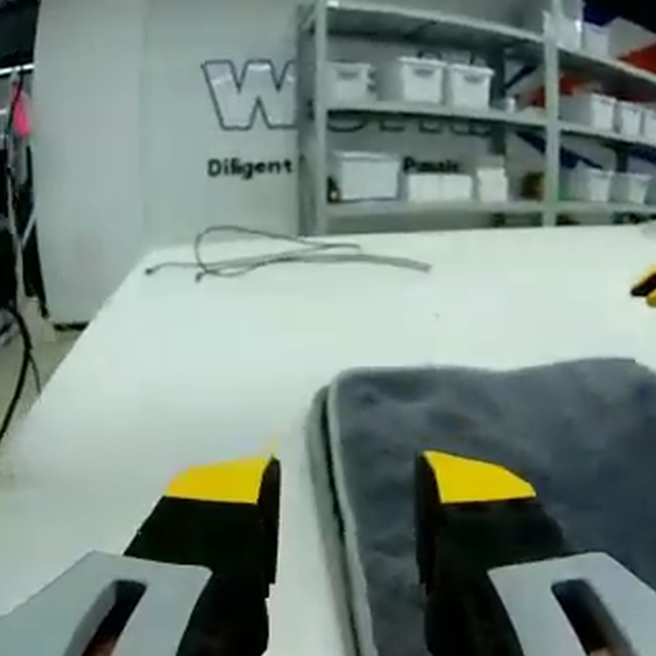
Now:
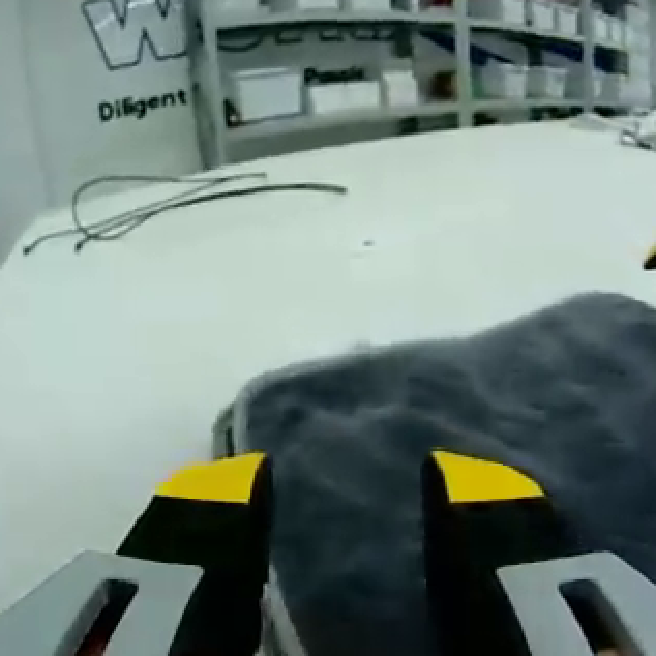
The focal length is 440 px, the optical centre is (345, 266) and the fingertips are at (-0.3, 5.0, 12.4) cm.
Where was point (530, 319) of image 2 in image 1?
[557, 369]
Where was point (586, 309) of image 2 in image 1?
[603, 367]
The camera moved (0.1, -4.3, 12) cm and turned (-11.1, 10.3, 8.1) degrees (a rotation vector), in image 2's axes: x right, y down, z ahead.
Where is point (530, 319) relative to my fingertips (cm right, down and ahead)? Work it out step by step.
Match in image 1: (557, 369)
Lens distortion: too large to triangulate
Depth ≈ 30.0 cm
Right of the camera ≈ 13.6 cm
Down from the camera ≈ 3.9 cm
Offset = (right, down, depth) − fingertips = (13.6, 3.9, 30.0) − (-0.3, 5.0, 12.4) = (13.9, -1.1, 17.6) cm
Would closing now pinch that exact spot? no
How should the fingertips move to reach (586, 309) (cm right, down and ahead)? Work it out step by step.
Match in image 1: (603, 367)
Lens distortion: too large to triangulate
Depth ≈ 30.1 cm
Right of the camera ≈ 18.6 cm
Down from the camera ≈ 3.3 cm
Offset = (right, down, depth) − fingertips = (18.6, 3.3, 30.1) − (-0.3, 5.0, 12.4) = (18.9, -1.7, 17.7) cm
Would closing now pinch that exact spot? no
